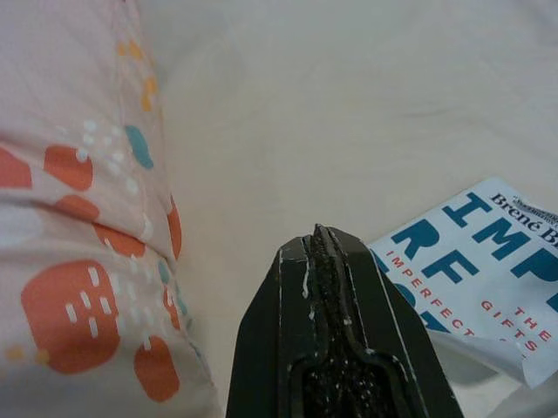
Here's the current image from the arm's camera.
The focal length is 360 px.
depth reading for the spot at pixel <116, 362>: 151 mm
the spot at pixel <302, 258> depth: 81 mm
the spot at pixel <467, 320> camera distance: 246 mm
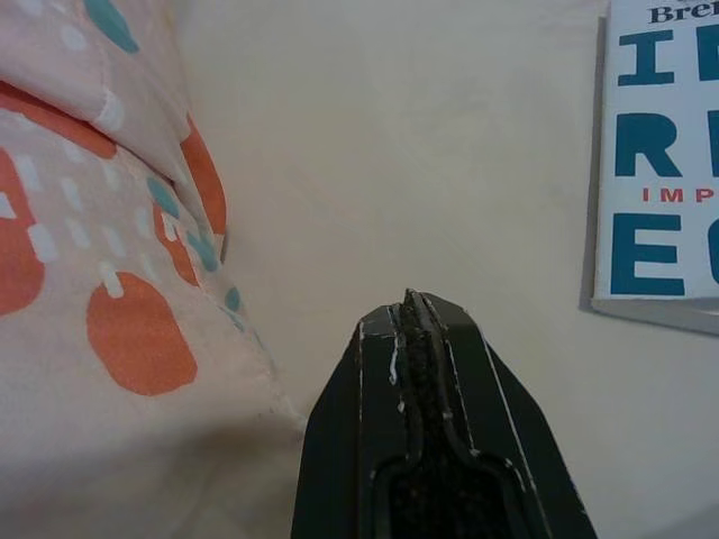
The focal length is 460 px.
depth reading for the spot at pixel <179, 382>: 102 mm
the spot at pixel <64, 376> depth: 86 mm
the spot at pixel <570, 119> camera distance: 215 mm
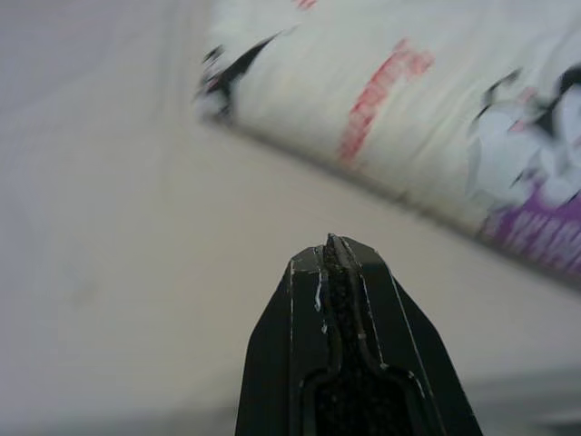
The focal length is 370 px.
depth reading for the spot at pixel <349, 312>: 69 mm
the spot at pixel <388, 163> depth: 340 mm
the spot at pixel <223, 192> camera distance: 420 mm
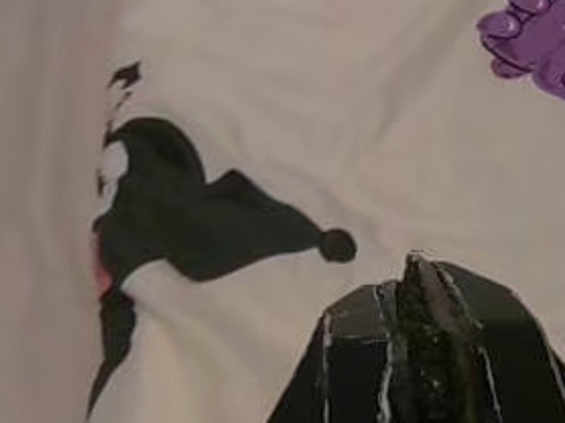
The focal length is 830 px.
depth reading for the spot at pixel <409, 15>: 496 mm
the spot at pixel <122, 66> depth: 523 mm
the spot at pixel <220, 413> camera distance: 365 mm
